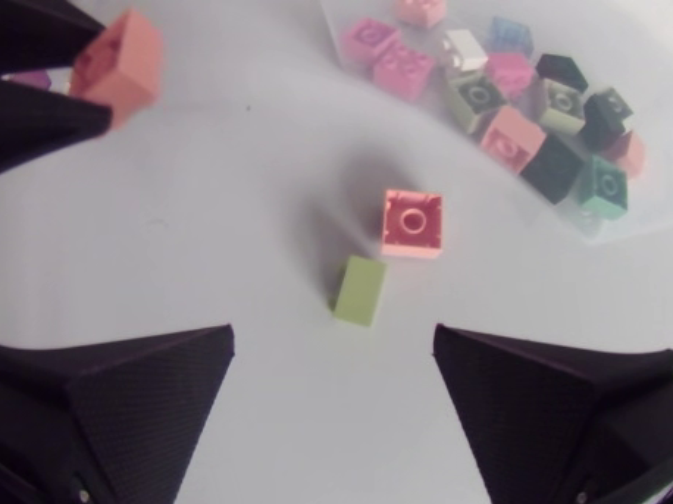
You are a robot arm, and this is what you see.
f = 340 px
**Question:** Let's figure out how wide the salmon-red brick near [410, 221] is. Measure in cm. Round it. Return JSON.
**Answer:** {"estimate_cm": 3}

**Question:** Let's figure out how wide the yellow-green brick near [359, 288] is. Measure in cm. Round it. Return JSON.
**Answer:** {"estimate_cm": 2}

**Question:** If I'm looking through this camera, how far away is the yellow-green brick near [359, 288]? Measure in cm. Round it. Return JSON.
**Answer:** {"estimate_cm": 15}

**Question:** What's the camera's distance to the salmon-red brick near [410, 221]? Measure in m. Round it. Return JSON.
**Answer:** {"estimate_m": 0.17}

